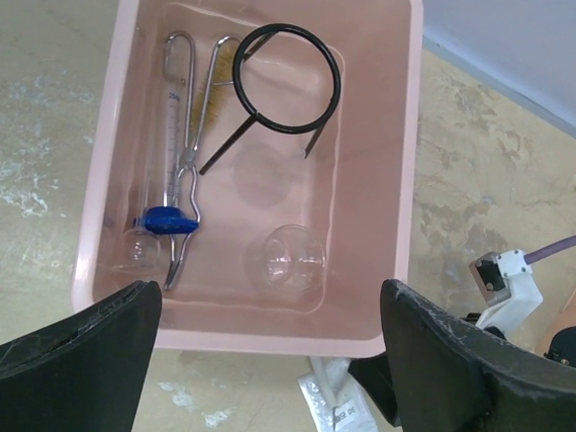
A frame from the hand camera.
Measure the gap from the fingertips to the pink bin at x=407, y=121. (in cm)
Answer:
21.6
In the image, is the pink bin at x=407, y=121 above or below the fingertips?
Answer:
above
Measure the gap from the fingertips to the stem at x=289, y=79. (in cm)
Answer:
34.3
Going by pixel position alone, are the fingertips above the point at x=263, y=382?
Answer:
yes
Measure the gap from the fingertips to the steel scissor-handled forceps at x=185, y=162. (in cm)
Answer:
27.6
